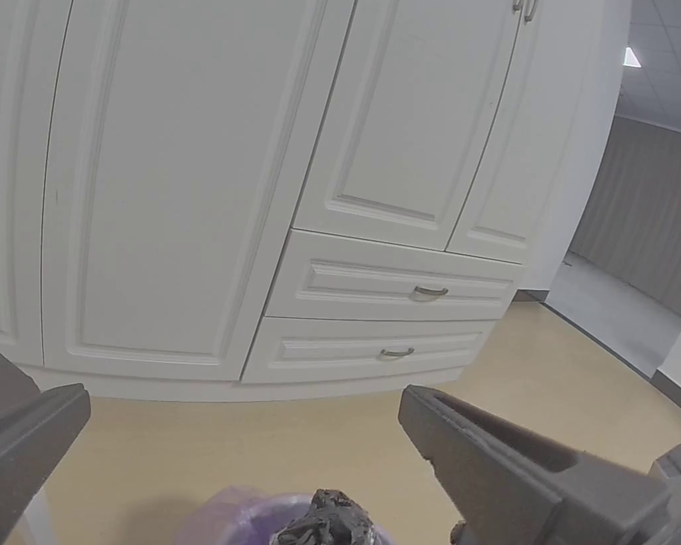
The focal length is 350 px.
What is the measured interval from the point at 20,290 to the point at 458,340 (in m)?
1.079

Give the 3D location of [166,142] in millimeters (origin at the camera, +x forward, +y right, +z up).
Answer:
(420, -240, 183)

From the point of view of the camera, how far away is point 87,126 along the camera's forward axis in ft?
1.155

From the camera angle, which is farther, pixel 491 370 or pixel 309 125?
pixel 491 370

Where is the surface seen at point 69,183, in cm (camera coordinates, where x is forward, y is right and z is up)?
(37.5, -37.6, 11.9)

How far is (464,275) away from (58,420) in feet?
2.983

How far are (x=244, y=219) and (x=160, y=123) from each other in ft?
0.671

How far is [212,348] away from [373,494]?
458 mm

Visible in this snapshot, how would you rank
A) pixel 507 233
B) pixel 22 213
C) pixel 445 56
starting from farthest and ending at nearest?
pixel 507 233
pixel 445 56
pixel 22 213

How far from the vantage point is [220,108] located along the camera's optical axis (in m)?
0.433

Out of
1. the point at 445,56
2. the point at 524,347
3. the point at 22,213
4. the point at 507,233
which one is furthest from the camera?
the point at 524,347

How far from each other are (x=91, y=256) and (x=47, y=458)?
49.9cm

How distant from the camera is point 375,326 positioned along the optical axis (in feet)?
2.689

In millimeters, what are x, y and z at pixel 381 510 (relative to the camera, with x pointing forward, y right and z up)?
(655, 105, -481)

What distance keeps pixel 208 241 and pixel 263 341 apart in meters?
0.257

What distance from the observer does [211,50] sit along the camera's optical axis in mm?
388

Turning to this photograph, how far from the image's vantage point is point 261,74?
1.438 feet

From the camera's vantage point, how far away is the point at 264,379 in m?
0.748

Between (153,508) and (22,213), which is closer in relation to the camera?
(22,213)

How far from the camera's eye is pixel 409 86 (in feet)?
1.862

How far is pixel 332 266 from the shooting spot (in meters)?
0.670

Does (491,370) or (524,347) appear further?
(524,347)

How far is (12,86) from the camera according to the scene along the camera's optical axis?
272mm
